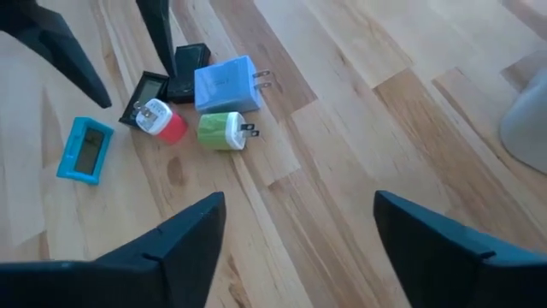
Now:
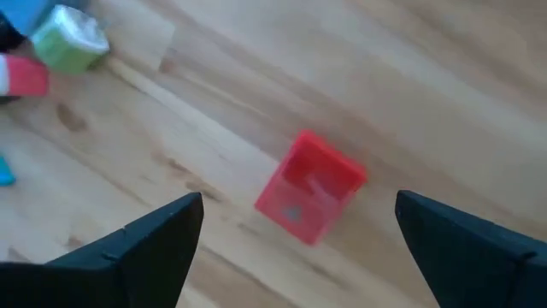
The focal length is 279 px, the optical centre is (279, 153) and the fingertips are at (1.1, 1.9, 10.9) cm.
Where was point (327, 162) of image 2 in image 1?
out of view
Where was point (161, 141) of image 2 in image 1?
[233, 237]
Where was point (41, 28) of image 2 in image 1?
[214, 115]
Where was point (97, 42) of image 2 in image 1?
[239, 142]
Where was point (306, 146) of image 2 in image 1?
out of view
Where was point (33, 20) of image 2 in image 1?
[212, 105]
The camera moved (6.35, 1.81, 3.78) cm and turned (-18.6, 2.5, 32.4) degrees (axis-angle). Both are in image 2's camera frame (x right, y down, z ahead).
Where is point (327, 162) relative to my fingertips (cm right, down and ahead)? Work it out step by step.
Same point in image 1: out of view, so can't triangulate
Estimated depth: about 15.7 cm
Right of the camera = (x - centre x) * depth / focal length = (327 - 279) * 15.7 / 279 = 2.7 cm
Down from the camera = (y - centre y) * depth / focal length = (162 - 153) * 15.7 / 279 = 0.5 cm
From the fingertips = (right, down, depth) - fingertips = (2.7, 0.5, 15.7) - (1.1, 1.9, 10.9) = (1.6, -1.4, 4.8) cm
Is that point where the fingertips would close? no
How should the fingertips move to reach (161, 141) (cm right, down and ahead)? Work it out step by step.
Same point in image 1: (233, 237)
Lens distortion: small
Without the rotation = (233, 237) rotated by (18.6, -2.5, -32.4) degrees = (249, 163)
Shift in x = 249 - 161 = 88 px
Pixels from centre = 249 - 279 = -30 px
Depth = (focal length * move right - pixels from centre * move ahead) / shift = (279 * 6.35 - (-30) * 3.78) / 88 = (1771.65 - (-113.4)) / 88 = 1885.05 / 88 = 21.4 cm
Right of the camera = (x - centre x) * depth / focal length = (161 - 279) * 21.4 / 279 = -9.1 cm
Down from the camera = (y - centre y) * depth / focal length = (141 - 153) * 21.4 / 279 = -0.9 cm
From the fingertips = (right, down, depth) - fingertips = (-9.1, -0.9, 21.4) - (1.1, 1.9, 10.9) = (-10.2, -2.8, 10.5) cm
Is that point where the fingertips would close? no
